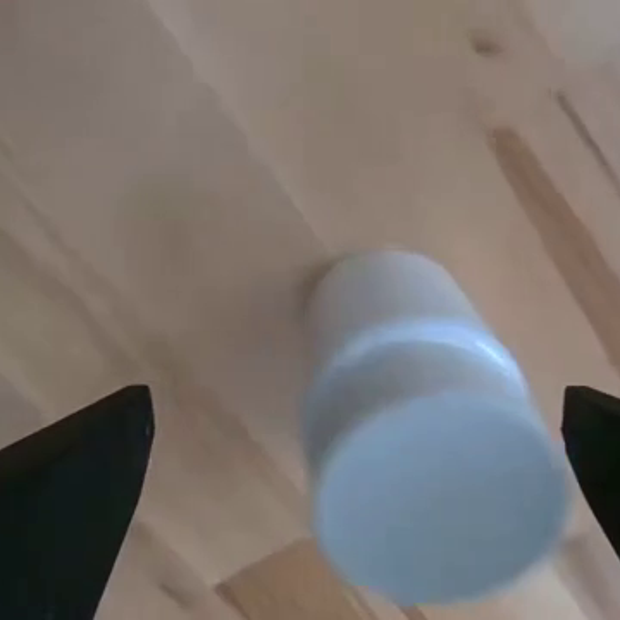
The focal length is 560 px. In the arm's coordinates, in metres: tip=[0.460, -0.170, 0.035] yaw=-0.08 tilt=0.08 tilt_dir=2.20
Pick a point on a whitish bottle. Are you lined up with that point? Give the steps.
Whitish bottle: at (422, 429)
Going straight down, the gripper lands at: (363, 407)
Gap right in the picture ≈ 0.006 m
Gap up in the picture ≈ 0.014 m, ignoring height (the point only appears below the landing spot because of the viewpoint)
Picture right, in the arm's axes = (cos(yaw), sin(yaw)) = (cos(-0.08), sin(-0.08)) = (0.997, -0.080)
Picture up, in the arm's axes = (-sin(yaw), cos(yaw)) = (0.080, 0.997)
Move = gap right × picture right + gap up × picture up = 0.006 × (0.997, -0.080) + 0.014 × (0.080, 0.997) = (0.007, 0.013) m
Target = tip + move = (0.460, -0.170) + (0.007, 0.013) = (0.467, -0.157) m
Distance to move = √(0.007² + 0.013²) = 0.015 m
Lined up (within 0.02 m)? 0.015 < 0.02, so yes
